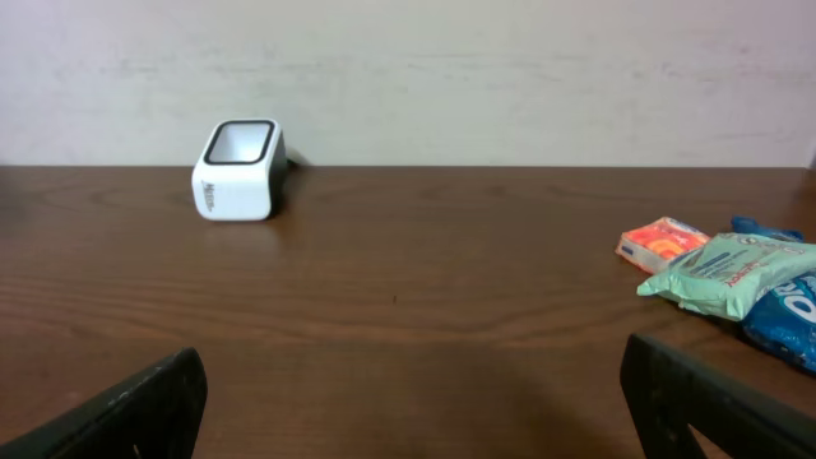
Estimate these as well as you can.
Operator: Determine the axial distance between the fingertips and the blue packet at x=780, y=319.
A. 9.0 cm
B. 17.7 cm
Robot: B. 17.7 cm
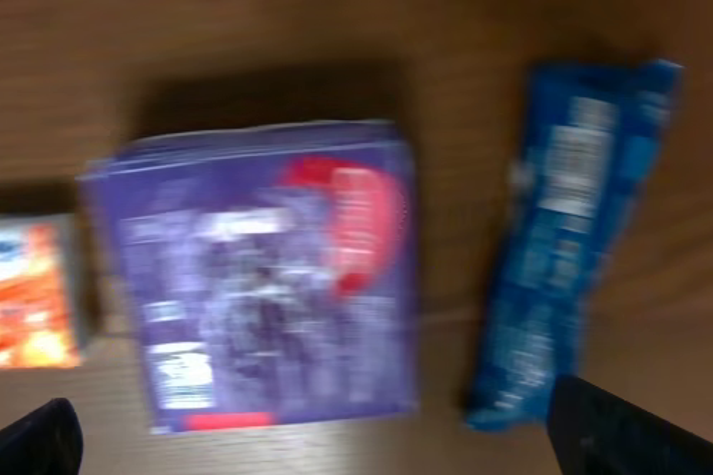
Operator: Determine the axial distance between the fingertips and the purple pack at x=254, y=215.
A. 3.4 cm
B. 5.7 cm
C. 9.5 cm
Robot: C. 9.5 cm
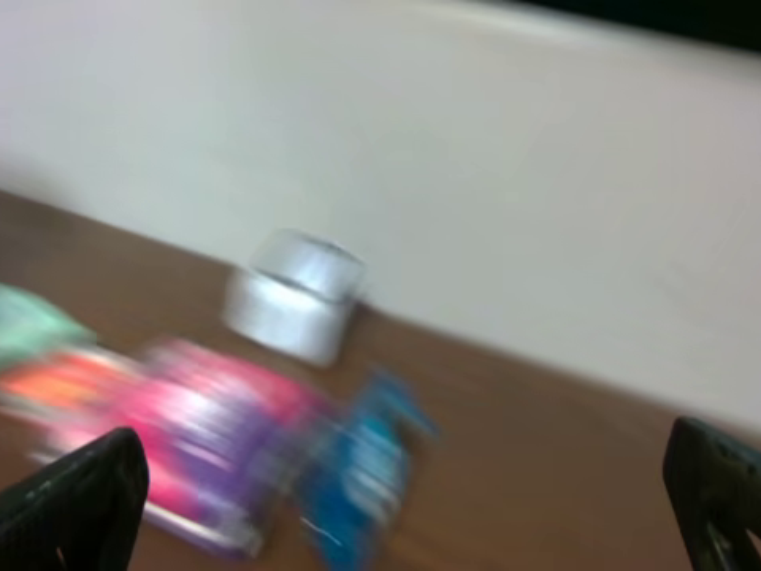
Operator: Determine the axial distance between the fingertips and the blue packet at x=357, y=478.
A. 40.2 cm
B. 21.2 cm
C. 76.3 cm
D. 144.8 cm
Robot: B. 21.2 cm
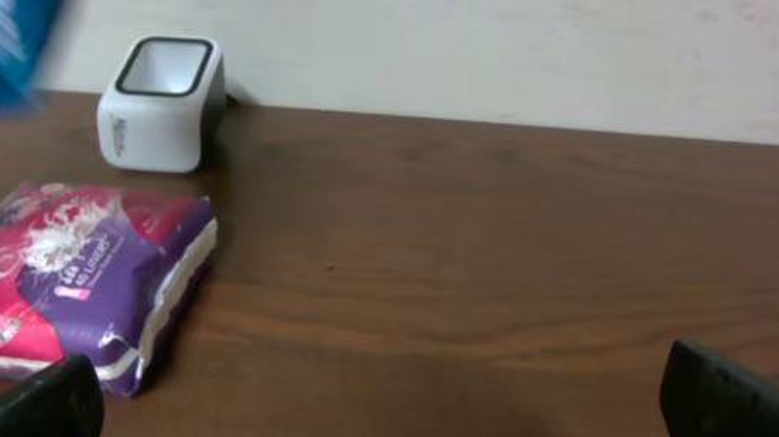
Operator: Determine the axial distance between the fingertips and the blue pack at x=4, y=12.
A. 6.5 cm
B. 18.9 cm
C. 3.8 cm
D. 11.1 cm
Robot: D. 11.1 cm
